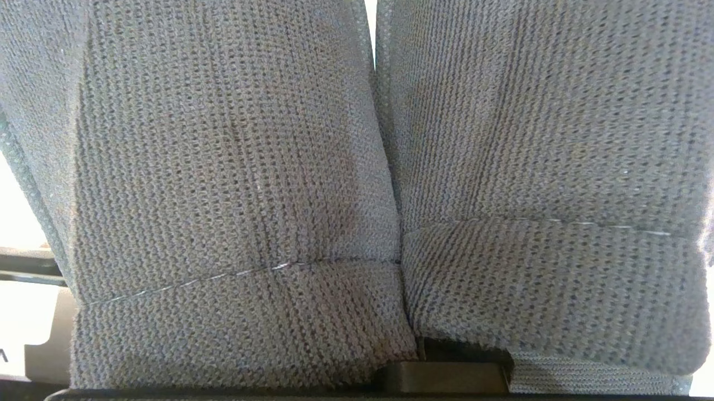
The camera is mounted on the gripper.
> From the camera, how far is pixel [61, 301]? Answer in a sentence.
The depth is 303 mm.
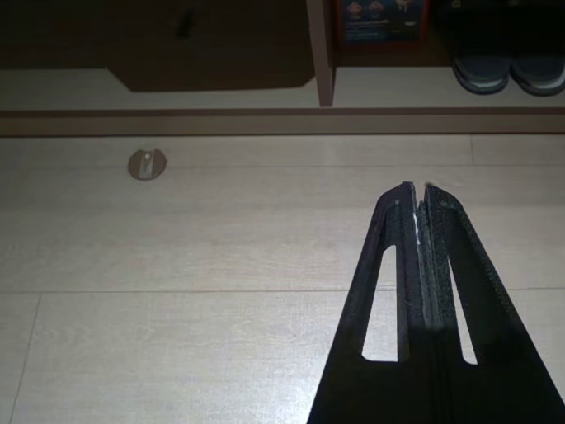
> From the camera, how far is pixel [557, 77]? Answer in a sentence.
The depth is 725 mm.
